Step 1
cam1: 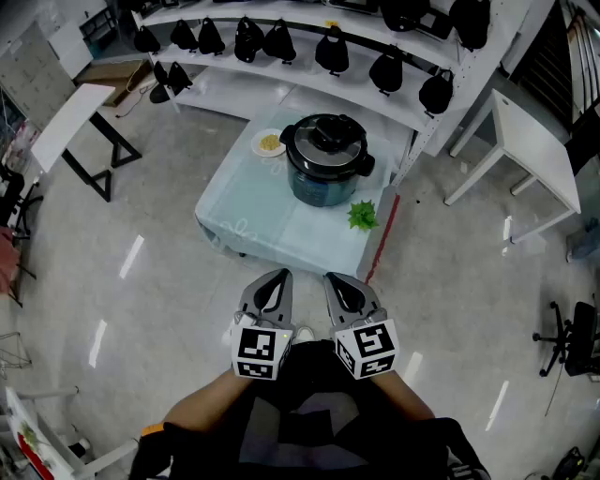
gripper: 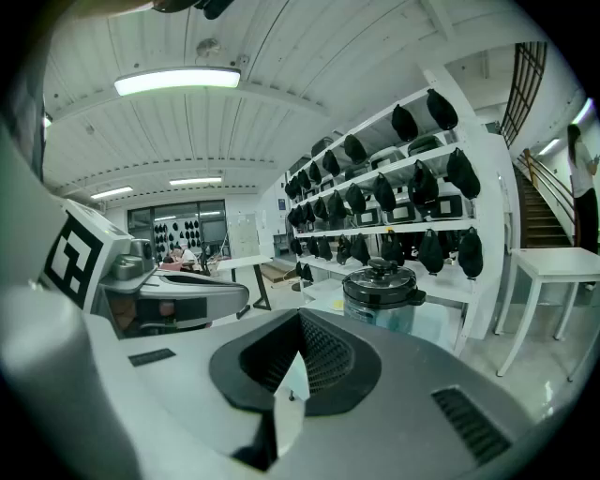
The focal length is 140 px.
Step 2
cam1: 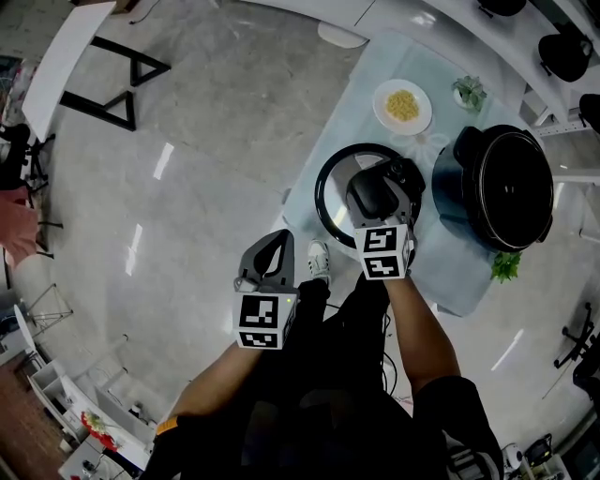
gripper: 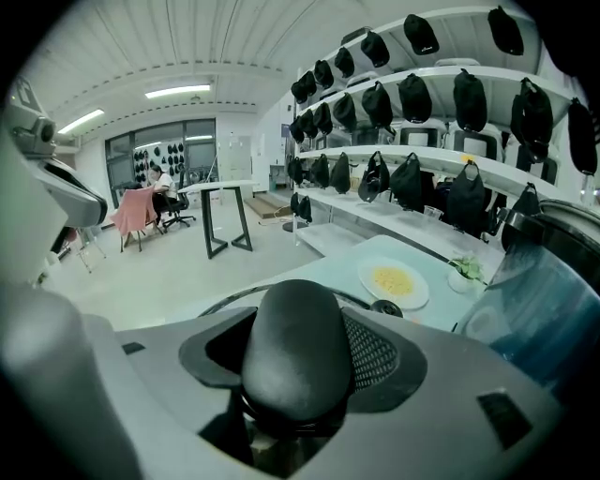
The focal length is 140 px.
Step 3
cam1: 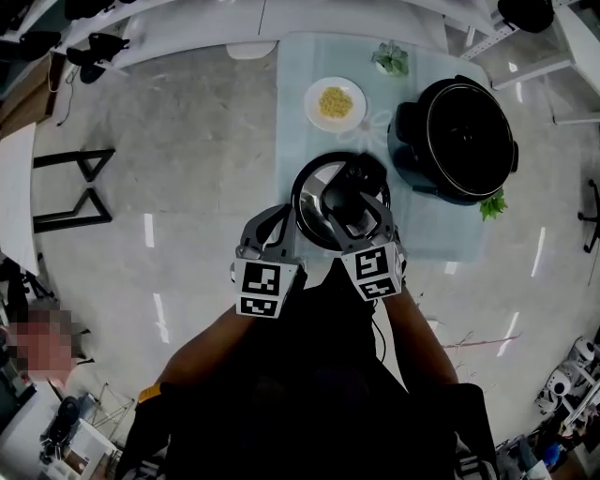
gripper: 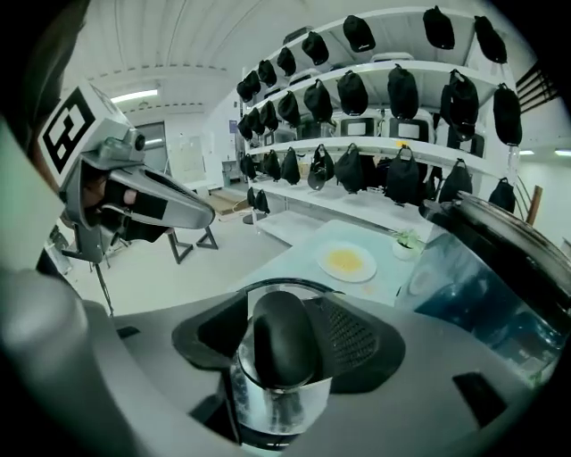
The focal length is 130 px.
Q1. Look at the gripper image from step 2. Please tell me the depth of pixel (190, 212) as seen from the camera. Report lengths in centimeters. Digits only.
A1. 291

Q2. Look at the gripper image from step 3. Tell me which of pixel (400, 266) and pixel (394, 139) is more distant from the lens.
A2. pixel (394, 139)

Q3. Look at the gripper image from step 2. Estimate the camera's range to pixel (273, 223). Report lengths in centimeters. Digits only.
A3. 236

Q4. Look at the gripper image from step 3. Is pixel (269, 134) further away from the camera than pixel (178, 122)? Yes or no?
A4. no

